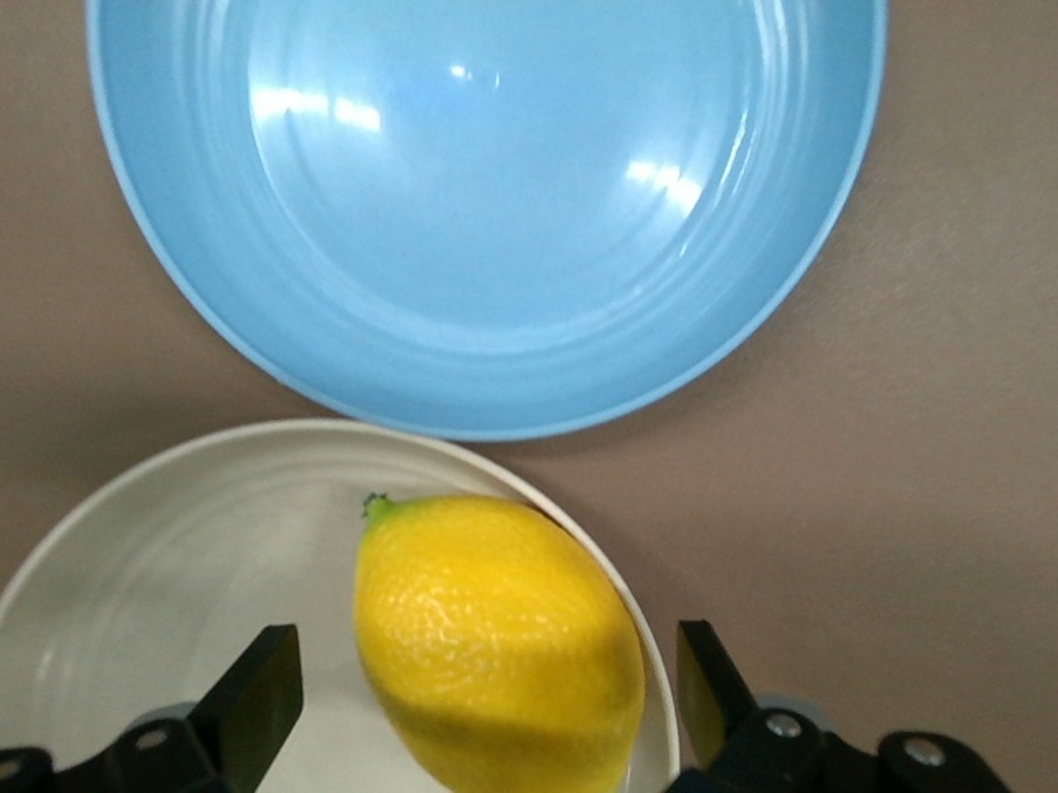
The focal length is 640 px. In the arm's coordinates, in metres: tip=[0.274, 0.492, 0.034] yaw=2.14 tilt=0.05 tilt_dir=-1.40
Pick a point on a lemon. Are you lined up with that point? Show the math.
Lemon: pixel (498, 650)
Where the gripper would land: (490, 631)
Offset right in the picture ≈ 0.004 m
Offset up in the picture ≈ 0.005 m, ignoring height (the point only appears below the landing spot because of the viewpoint)
Picture right, in the arm's axes = (cos(yaw), sin(yaw)) = (cos(2.14), sin(2.14)) = (-0.539, 0.842)
Picture up, in the arm's axes = (-sin(yaw), cos(yaw)) = (-0.842, -0.539)
Move = offset right * picture right + offset up * picture up = 0.004 * (-0.539, 0.842) + 0.005 * (-0.842, -0.539) = (-0.006, 0.001) m
New position = tip + move = (0.274, 0.492) + (-0.006, 0.001) = (0.268, 0.493) m
Distance to move = sqrt((-0.006)^2 + 0.001^2) = 0.006 m
Lined up (within 0.02 m)? 0.006 < 0.02, so yes
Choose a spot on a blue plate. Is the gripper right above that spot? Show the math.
Blue plate: pixel (480, 199)
Where the gripper would land: (490, 631)
Offset right in the picture ≈ -0.005 m
Offset up in the picture ≈ 0.115 m
Picture right, in the arm's axes = (cos(yaw), sin(yaw)) = (cos(2.14), sin(2.14)) = (-0.539, 0.842)
Picture up, in the arm's axes = (-sin(yaw), cos(yaw)) = (-0.842, -0.539)
Move = offset right * picture right + offset up * picture up = -0.005 * (-0.539, 0.842) + 0.115 * (-0.842, -0.539) = (-0.094, -0.066) m
New position = tip + move = (0.274, 0.492) + (-0.094, -0.066) = (0.180, 0.426) m
Distance to move = sqrt((-0.094)^2 + (-0.066)^2) = 0.115 m
Lined up (within 0.02 m)? 0.115 >= 0.02, so no
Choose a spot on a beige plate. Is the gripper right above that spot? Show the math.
Beige plate: pixel (149, 570)
Where the gripper would land: (490, 631)
Offset right in the picture ≈ -0.104 m
Offset up in the picture ≈ 0.007 m
Picture right, in the arm's axes = (cos(yaw), sin(yaw)) = (cos(2.14), sin(2.14)) = (-0.539, 0.842)
Picture up, in the arm's axes = (-sin(yaw), cos(yaw)) = (-0.842, -0.539)
Move = offset right * picture right + offset up * picture up = -0.104 * (-0.539, 0.842) + 0.007 * (-0.842, -0.539) = (0.050, -0.091) m
New position = tip + move = (0.274, 0.492) + (0.050, -0.091) = (0.324, 0.401) m
Distance to move = sqrt(0.050^2 + (-0.091)^2) = 0.104 m
Lined up (within 0.02 m)? 0.104 >= 0.02, so no
